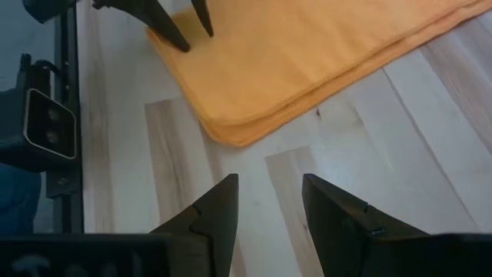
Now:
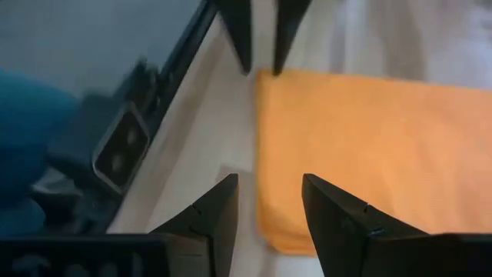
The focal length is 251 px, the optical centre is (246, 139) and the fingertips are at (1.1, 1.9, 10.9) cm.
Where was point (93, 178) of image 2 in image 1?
[35, 150]
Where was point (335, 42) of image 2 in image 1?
out of view
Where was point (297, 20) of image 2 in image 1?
out of view
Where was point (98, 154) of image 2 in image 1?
[25, 130]
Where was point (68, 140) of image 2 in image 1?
out of view
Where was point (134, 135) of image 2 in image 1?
[57, 115]
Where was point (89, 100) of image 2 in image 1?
out of view
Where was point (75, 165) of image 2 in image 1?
[9, 146]
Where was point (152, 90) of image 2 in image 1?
[52, 77]
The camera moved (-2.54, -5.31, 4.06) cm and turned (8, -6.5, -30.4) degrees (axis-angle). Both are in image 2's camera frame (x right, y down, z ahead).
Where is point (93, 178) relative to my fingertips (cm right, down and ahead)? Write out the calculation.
In image 1: (35, 150)
Lens distortion: small
Without the rotation = (35, 150) rotated by (-8, 6.5, 30.4) degrees = (93, 89)
Shift in y = 89 - 178 = -89 px
Pixels from centre = 89 - 139 = -50 px
Depth = (focal length · move down - pixels from centre · move ahead) / shift = (251 · (-5.31) - (-50) · 4.06) / (-89) = (-1332.81 - (-203)) / (-89) = -1129.81 / (-89) = 12.7 cm
Right of the camera ≈ -7.9 cm
Down from the camera ≈ 2.0 cm
Offset = (right, down, depth) - fingertips = (-7.9, 2.0, 12.7) - (1.1, 1.9, 10.9) = (-9.0, 0.1, 1.8) cm
Between the fingers? no
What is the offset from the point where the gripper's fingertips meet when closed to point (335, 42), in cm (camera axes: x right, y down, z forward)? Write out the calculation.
In image 1: out of view, so can't triangulate
Estimated depth ≈ 27.2 cm
Right of the camera = (x - centre x) · depth / focal length = (335 - 246) · 27.2 / 251 = 9.6 cm
Down from the camera = (y - centre y) · depth / focal length = (42 - 139) · 27.2 / 251 = -10.5 cm
Offset = (right, down, depth) - fingertips = (9.6, -10.5, 27.2) - (1.1, 1.9, 10.9) = (8.5, -12.4, 16.3) cm
Between the fingers? no
